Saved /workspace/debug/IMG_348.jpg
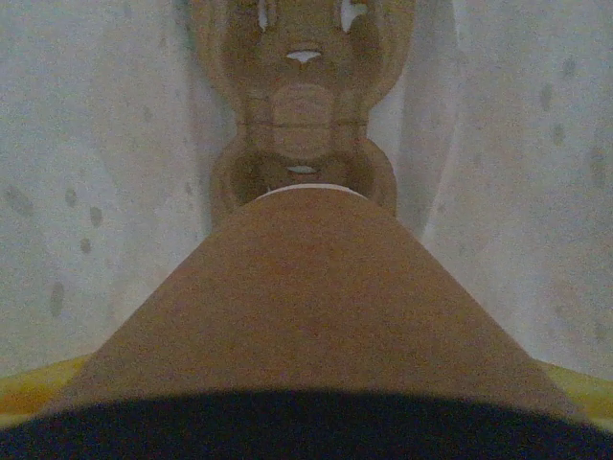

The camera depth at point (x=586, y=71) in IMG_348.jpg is 229 mm.
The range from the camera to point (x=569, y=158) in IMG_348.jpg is 250 mm.
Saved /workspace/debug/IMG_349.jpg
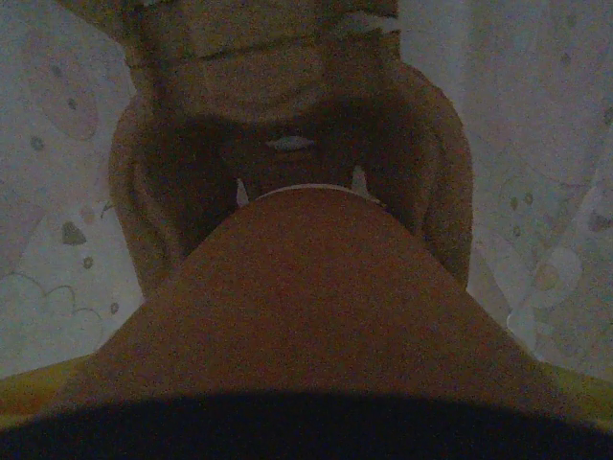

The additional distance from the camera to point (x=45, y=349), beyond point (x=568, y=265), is 53 mm.
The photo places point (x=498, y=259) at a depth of 170 mm.
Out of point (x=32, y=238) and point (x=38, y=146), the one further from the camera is point (x=32, y=238).
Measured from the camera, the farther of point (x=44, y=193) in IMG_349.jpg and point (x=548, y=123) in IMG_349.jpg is point (x=44, y=193) in IMG_349.jpg.
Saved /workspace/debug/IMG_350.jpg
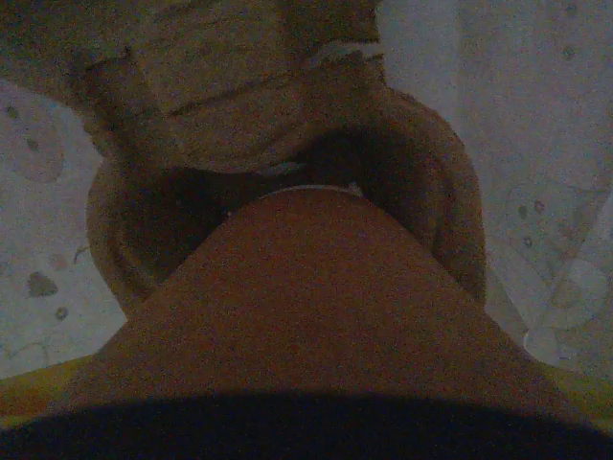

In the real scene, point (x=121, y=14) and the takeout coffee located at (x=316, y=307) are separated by 73 mm, point to point.
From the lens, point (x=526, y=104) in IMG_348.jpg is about 237 mm away.
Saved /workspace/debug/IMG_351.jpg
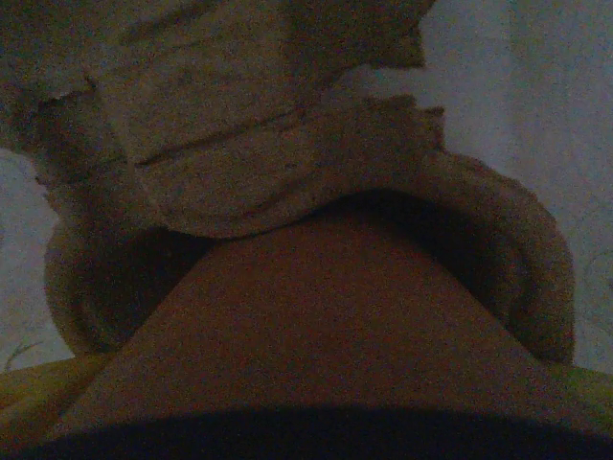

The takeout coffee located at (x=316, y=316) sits 60 mm from the camera.
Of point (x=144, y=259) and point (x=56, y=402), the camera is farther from point (x=144, y=259).
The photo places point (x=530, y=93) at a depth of 84 mm.
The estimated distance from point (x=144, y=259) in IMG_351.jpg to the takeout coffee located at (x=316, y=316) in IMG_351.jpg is 66 mm.
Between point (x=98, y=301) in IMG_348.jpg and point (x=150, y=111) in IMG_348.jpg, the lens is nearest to point (x=150, y=111) in IMG_348.jpg.
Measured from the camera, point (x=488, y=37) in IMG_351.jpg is 79 mm away.
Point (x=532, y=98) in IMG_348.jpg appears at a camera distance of 236 mm.
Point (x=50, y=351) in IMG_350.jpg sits 204 mm from the camera.
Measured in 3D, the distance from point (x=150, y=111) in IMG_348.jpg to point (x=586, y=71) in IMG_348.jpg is 272 mm.
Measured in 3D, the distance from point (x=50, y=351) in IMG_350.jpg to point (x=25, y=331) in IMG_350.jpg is 17 mm.
